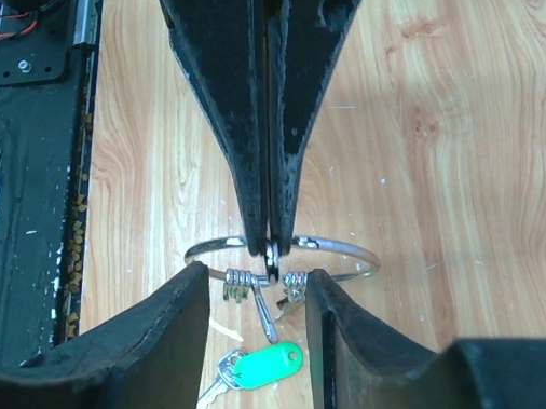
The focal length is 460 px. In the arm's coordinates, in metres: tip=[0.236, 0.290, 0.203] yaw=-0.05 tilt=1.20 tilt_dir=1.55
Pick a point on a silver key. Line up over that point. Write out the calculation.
Silver key: at (223, 383)
Going straight down, the gripper lands at: (290, 328)
Error right in the image ~ -0.047 m
Error up in the image ~ -0.037 m
Image right, in the arm's axes = (cos(yaw), sin(yaw)) = (cos(-0.05), sin(-0.05)) = (0.999, -0.050)
Image up, in the arm's axes = (-sin(yaw), cos(yaw)) = (0.050, 0.999)
Move = error right * image right + error up * image up = -0.047 * (0.999, -0.050) + (-0.037) * (0.050, 0.999) = (-0.049, -0.035) m
New position = tip + move = (0.236, 0.290) + (-0.049, -0.035) = (0.187, 0.255) m
Distance to move = sqrt((-0.049)**2 + (-0.035)**2) = 0.060 m
Already lined up (within 0.02 m)? 0.060 >= 0.02, so no
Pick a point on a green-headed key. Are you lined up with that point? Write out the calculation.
Green-headed key: at (268, 365)
Going straight down, the gripper lands at: (290, 328)
Error right in the image ~ -0.016 m
Error up in the image ~ -0.025 m
Image right, in the arm's axes = (cos(yaw), sin(yaw)) = (cos(-0.05), sin(-0.05)) = (0.999, -0.050)
Image up, in the arm's axes = (-sin(yaw), cos(yaw)) = (0.050, 0.999)
Move = error right * image right + error up * image up = -0.016 * (0.999, -0.050) + (-0.025) * (0.050, 0.999) = (-0.017, -0.024) m
New position = tip + move = (0.236, 0.290) + (-0.017, -0.024) = (0.219, 0.266) m
Distance to move = sqrt((-0.017)**2 + (-0.024)**2) = 0.029 m
Lined up (within 0.02 m)? 0.029 >= 0.02, so no
